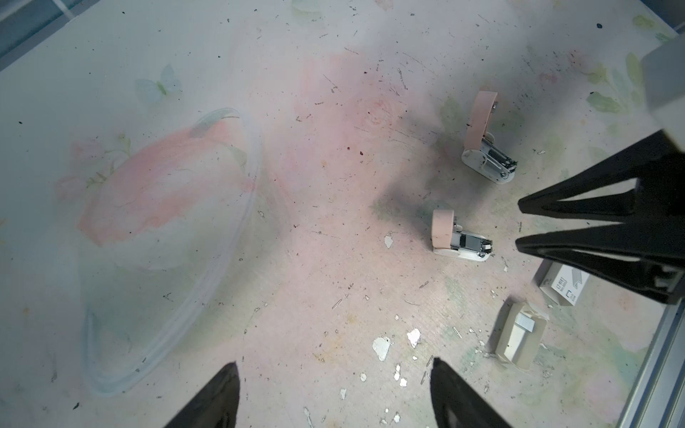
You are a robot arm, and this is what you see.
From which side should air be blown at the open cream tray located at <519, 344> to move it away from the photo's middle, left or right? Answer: left
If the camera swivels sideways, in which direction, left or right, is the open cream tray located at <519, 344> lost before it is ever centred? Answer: left
